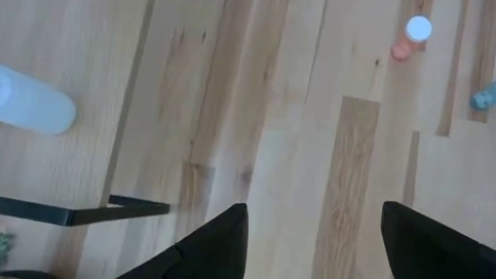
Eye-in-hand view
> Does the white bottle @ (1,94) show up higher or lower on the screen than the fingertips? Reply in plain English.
In the shot, the white bottle @ (1,94) appears higher than the fingertips.
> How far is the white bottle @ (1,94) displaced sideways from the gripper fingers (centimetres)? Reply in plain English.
That's 17.4 cm to the left.
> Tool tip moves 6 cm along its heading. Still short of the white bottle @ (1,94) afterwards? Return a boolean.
true
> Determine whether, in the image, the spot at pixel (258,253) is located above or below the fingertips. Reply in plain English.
In the image, the spot at pixel (258,253) is below the fingertips.
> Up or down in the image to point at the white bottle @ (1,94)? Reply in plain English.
Up, in the camera frame.
